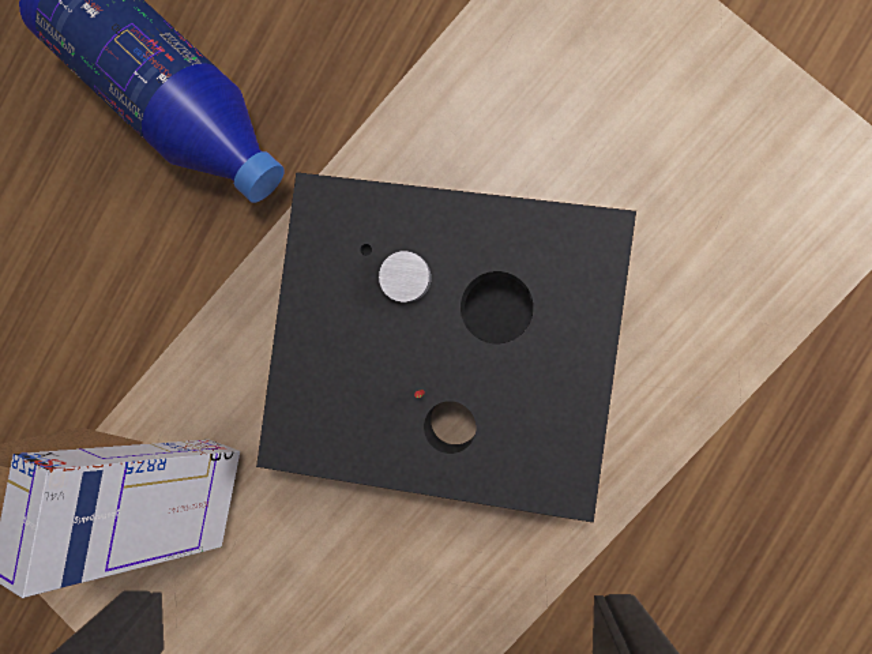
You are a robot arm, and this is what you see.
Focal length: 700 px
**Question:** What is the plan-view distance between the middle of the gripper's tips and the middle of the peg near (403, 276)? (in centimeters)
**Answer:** 9.2 cm

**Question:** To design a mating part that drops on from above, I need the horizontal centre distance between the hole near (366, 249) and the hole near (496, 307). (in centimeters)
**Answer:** 8.8 cm

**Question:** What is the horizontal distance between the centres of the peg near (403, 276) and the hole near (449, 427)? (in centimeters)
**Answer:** 9.4 cm

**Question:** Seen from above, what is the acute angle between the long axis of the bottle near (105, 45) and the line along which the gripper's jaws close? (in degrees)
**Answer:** 43 deg

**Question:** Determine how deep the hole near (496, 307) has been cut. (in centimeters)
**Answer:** 3.4 cm

